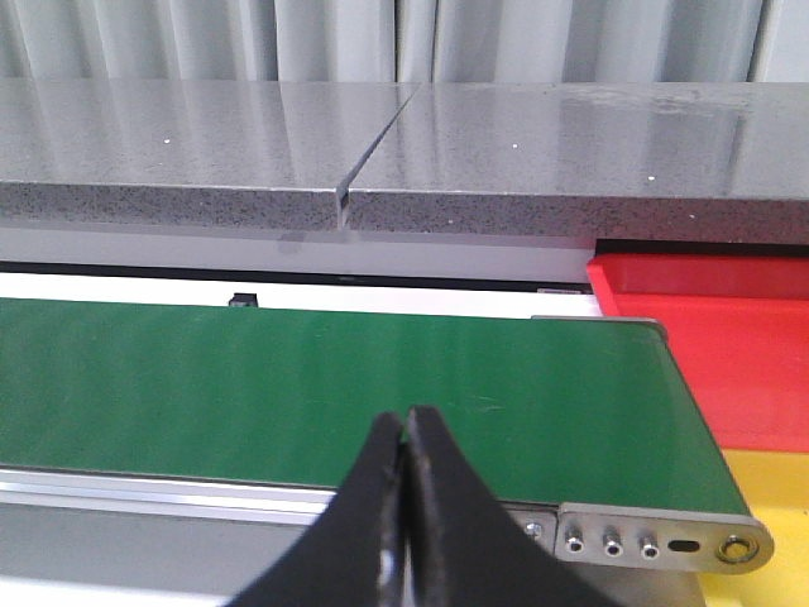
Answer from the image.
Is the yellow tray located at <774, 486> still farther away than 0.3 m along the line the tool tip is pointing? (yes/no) no
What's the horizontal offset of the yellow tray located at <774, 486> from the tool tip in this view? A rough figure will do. 19 cm right
